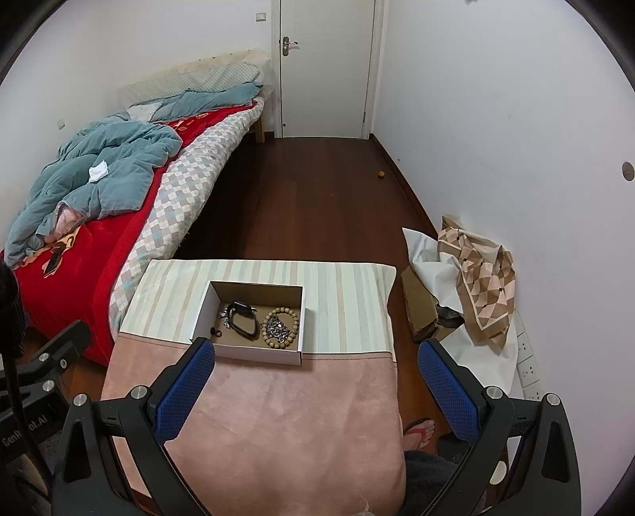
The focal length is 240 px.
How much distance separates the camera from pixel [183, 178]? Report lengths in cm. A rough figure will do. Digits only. 75
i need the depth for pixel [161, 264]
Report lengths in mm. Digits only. 530
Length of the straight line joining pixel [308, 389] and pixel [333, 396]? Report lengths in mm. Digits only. 44
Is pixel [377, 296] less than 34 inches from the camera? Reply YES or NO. YES
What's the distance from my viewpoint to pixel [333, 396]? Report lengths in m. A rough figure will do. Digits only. 0.37
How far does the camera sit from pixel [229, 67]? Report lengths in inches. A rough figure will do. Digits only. 57
